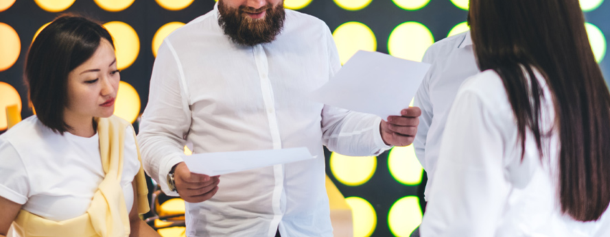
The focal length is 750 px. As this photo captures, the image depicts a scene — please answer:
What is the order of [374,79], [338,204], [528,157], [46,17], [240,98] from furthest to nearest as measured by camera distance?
[46,17]
[338,204]
[240,98]
[374,79]
[528,157]

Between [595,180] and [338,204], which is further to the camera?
[338,204]

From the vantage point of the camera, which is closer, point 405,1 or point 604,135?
point 604,135

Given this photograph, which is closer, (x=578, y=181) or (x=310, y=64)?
(x=578, y=181)

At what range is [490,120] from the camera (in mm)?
1123

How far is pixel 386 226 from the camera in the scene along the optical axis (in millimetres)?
5812

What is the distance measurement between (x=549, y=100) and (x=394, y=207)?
15.5 feet

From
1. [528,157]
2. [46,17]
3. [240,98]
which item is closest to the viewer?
[528,157]

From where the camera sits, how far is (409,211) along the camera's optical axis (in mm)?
5836

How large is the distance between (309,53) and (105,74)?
530mm

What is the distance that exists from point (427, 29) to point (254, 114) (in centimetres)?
407

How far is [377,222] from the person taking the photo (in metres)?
5.81

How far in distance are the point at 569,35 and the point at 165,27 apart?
15.7 feet

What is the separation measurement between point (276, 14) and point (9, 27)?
14.1ft

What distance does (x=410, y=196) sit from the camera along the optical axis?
5.81m

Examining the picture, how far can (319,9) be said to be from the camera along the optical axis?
5.73m

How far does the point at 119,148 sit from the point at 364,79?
2.37ft

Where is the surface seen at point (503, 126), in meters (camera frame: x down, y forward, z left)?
(0.01, 1.13, -0.30)

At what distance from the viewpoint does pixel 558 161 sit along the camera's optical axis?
1.17 meters

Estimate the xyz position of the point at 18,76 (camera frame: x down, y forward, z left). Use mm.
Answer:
(-317, 5672, 2155)

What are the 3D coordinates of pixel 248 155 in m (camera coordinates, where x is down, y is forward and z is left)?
(0.08, 1.57, 0.12)

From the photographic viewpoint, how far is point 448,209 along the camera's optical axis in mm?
1136

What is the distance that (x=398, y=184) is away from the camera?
5.80 m
